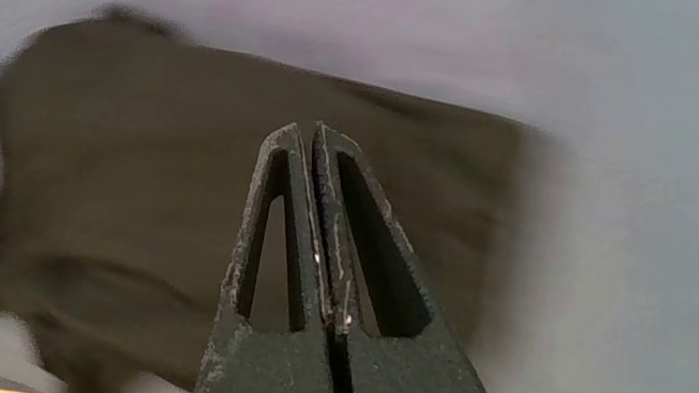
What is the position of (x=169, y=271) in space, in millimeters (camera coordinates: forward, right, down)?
(329, -100, 42)

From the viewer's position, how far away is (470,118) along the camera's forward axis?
13.79 inches

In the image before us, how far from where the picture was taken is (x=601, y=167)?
346 mm

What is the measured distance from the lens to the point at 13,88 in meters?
0.34

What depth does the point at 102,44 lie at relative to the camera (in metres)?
0.33

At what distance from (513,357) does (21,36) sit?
38.4 centimetres

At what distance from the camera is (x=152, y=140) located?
1.055ft

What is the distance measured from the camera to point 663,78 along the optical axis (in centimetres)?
34.1

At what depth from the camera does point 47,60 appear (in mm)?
337

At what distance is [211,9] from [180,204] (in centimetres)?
13.9

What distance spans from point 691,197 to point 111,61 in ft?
1.03

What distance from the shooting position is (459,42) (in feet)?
1.18

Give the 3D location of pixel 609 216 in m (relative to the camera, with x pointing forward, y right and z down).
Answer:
(0.346, 0.135, 0.010)

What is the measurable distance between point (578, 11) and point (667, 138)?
81 millimetres

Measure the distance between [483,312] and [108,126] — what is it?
0.765 ft

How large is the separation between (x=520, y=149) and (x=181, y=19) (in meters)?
0.23

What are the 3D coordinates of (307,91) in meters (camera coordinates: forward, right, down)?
(0.313, -0.022, -0.055)

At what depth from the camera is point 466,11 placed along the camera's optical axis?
1.173ft
